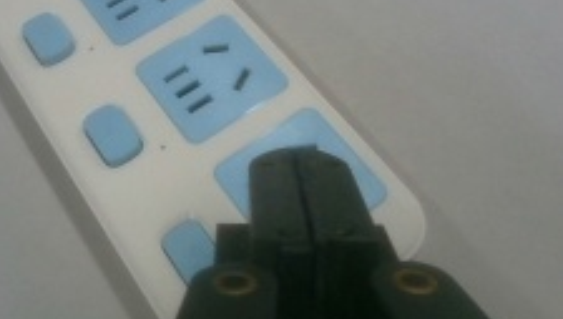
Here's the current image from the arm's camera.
Question: Compute the depth of the spot at (526, 59) in camera coordinates. Measure in cm. Tell me briefly.
Answer: 19.4 centimetres.

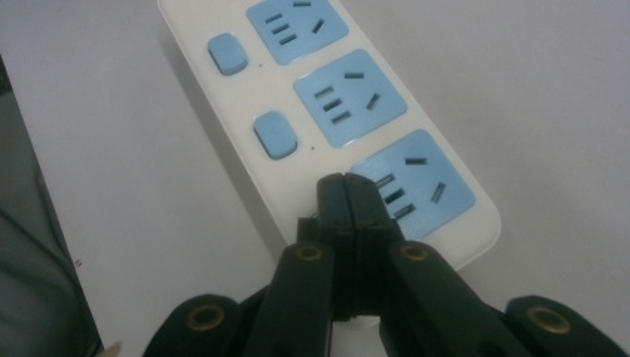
Question: Compute the depth of the spot at (584, 289) in camera coordinates. Measure in cm. Tell me briefly.
Answer: 13.1 centimetres.

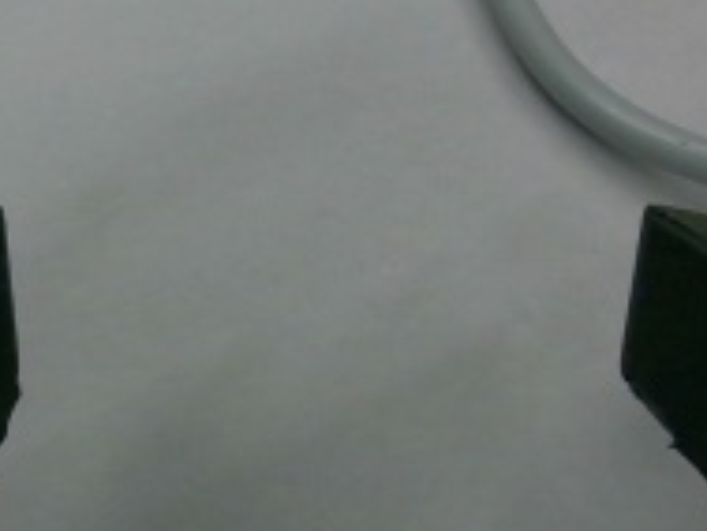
Question: Compute the depth of the spot at (39, 413) in camera coordinates. Measure in cm. Tell me briefly.
Answer: 12.9 centimetres.

